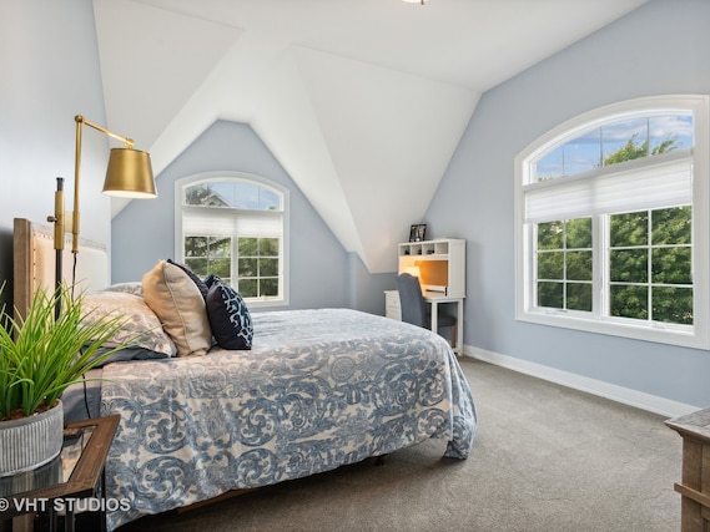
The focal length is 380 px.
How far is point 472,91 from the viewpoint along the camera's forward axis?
4.17 meters

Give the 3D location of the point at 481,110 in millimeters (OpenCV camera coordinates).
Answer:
(1425, -1769, 4263)

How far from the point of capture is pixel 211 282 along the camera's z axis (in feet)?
7.06

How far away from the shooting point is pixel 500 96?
13.1 ft

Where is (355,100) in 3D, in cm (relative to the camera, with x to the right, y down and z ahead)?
(0, -165, 373)

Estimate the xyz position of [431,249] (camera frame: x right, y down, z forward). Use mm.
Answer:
(966, -208, 4786)

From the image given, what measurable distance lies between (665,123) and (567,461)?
256 cm

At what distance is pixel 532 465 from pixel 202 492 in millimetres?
1674

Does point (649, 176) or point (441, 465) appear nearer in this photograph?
point (441, 465)

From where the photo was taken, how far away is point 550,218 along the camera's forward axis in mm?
3581

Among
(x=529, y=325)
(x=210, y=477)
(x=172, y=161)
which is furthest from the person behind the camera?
(x=172, y=161)

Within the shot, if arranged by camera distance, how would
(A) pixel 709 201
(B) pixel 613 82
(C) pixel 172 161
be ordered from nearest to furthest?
(A) pixel 709 201
(B) pixel 613 82
(C) pixel 172 161

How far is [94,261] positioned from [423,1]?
280 cm

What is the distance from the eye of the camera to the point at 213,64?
10.1ft

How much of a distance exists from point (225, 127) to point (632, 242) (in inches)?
177

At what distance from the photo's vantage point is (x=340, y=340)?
6.32ft

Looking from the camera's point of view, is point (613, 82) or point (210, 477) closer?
point (210, 477)

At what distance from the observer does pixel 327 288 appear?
5395 millimetres

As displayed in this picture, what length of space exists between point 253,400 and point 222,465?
0.29 metres

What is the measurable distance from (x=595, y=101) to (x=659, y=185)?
0.89 metres

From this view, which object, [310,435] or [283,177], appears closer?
[310,435]

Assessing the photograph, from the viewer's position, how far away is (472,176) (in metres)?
4.37

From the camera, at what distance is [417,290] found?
409 centimetres
